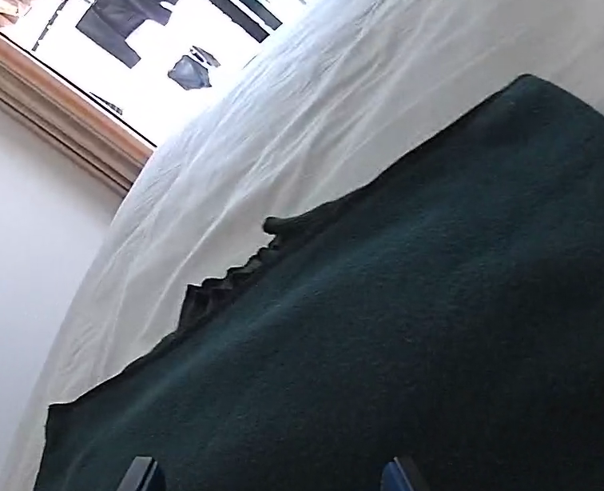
From the viewpoint of this photo, point x=349, y=242 is 287 mm away.
The camera sees point x=543, y=291 at a depth of 162 mm.
Measured from the camera, the closer of point x=31, y=7 and point x=220, y=262 is point x=220, y=262.
Between point x=576, y=274 and point x=135, y=120, the one that lies farther from the camera is point x=135, y=120.
Along the camera's viewing axis, point x=261, y=20 is 2222 mm out.
